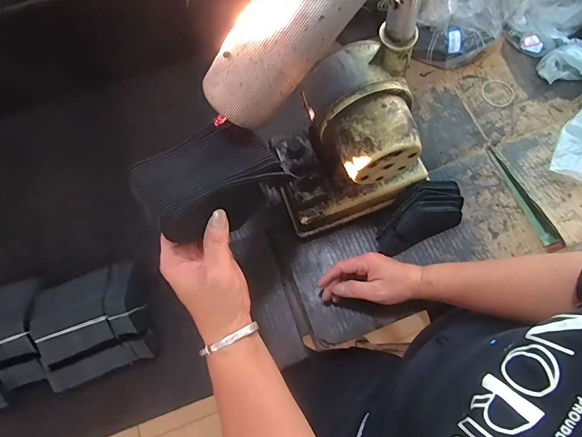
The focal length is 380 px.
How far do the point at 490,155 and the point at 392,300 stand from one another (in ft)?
0.999

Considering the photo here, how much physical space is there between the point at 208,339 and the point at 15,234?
0.458 meters

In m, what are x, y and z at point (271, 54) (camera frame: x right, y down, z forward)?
(-0.014, -0.121, 0.280)

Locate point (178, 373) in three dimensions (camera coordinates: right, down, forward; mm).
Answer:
(-156, 216, 544)

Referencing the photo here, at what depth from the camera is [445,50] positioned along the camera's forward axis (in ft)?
2.005

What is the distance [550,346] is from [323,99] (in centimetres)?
33.5

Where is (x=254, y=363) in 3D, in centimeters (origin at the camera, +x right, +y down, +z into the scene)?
(-3.3, 13.4, 35.1)

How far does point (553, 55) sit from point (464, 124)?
7.45 inches

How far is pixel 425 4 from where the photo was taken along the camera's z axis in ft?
1.966

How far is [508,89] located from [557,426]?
1.844 ft

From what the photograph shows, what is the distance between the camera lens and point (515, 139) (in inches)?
23.19

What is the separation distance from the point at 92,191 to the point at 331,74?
44.6 centimetres

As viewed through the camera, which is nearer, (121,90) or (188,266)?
(188,266)

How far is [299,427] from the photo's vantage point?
1.150 ft

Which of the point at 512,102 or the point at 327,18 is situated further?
the point at 512,102

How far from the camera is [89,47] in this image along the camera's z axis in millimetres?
669

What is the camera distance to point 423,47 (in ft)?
2.075

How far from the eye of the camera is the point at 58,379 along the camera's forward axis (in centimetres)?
52.0

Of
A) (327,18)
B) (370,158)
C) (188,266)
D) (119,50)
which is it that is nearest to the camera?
(327,18)

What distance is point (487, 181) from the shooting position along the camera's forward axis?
1.881 feet

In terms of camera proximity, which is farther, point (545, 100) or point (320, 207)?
point (545, 100)

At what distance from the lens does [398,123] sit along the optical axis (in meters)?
0.412

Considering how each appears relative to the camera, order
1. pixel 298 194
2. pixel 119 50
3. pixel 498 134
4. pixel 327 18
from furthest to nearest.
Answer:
pixel 119 50
pixel 498 134
pixel 298 194
pixel 327 18
